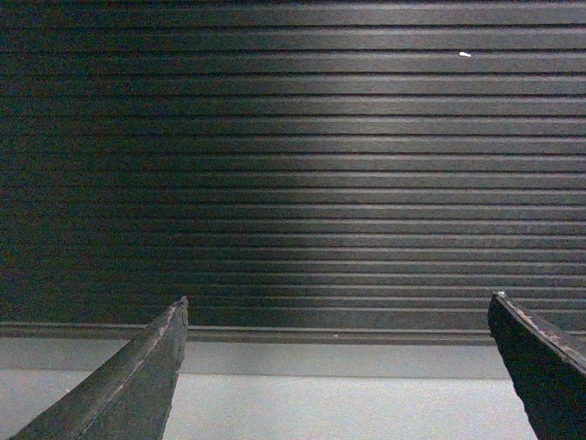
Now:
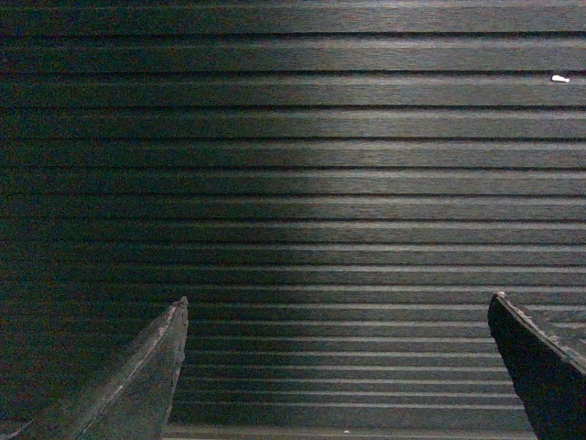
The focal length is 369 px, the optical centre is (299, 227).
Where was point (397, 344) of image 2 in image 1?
[375, 255]
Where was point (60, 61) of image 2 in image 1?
[162, 54]
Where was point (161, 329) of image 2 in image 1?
on the gripper
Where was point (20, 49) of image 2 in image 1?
[139, 47]
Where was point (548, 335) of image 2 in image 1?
on the gripper
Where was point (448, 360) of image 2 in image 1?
[412, 269]
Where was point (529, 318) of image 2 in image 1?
on the gripper
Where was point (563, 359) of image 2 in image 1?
on the gripper
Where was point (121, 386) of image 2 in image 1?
on the gripper
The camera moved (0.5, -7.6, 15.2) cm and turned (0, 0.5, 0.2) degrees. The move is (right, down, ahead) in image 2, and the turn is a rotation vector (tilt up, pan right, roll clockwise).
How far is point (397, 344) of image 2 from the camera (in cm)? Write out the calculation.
Match in image 1: (375, 255)
Lens distortion: small
Without the rotation = (375, 255) rotated by (0, -0.5, -0.2) degrees = (372, 255)
Shift in y = 255 - 344 = -89 px
Pixels from centre = 255 - 227 = 28 px
Depth = (focal length * move down - pixels from centre * move ahead) / shift = (369 * (-7.6) - 28 * 15.2) / (-89) = (-2804.4 - 425.6) / (-89) = -3230 / (-89) = 36.3 cm
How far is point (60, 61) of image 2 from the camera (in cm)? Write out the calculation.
Match in image 1: (162, 54)
Lens distortion: small
Without the rotation = (162, 54) rotated by (0, -0.5, -0.2) degrees = (158, 54)
Shift in x = 158 - 60 = 98 px
Pixels from centre = 158 - 299 = -141 px
Depth = (focal length * move right - pixels from centre * move ahead) / shift = (369 * 0.5 - (-141) * 15.2) / 98 = (184.5 - (-2143.2)) / 98 = 2327.7 / 98 = 23.8 cm
